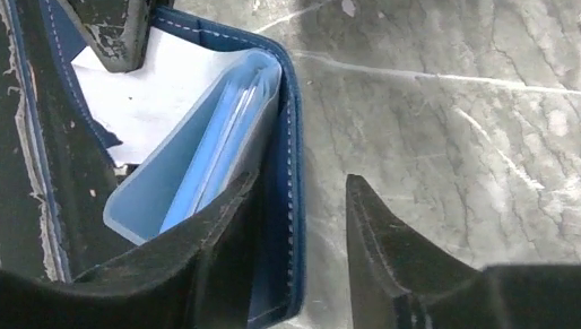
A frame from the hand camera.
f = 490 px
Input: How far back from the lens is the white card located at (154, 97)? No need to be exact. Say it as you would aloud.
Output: Seventeen centimetres.
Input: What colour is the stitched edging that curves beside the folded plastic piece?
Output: The stitched edging is dark blue.
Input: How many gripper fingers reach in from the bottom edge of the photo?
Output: Two gripper fingers reach in from the bottom edge.
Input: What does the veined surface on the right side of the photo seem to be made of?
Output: It seems to be made of marble or a similar stone.
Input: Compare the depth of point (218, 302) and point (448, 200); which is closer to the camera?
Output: Point (218, 302).
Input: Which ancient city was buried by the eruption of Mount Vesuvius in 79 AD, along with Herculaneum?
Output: Pompeii was buried by that eruption.
